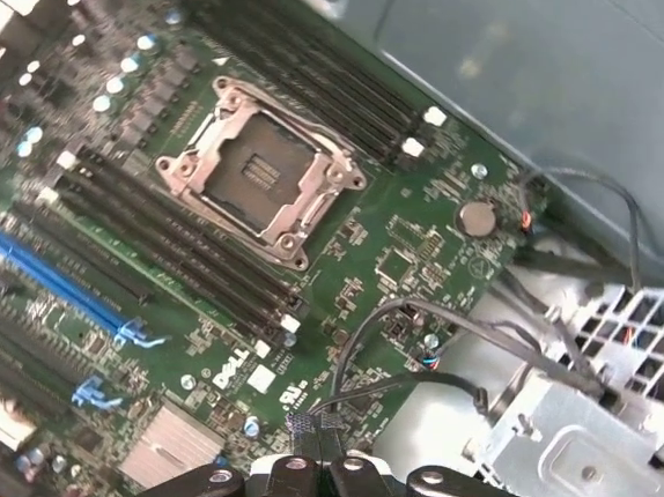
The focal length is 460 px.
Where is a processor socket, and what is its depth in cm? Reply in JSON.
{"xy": [262, 171], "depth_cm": 25.4}
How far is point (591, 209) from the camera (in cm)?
25.1
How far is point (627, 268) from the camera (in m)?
0.265
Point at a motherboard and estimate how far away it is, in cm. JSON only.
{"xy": [199, 186], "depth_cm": 24.6}
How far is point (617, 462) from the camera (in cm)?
18.1
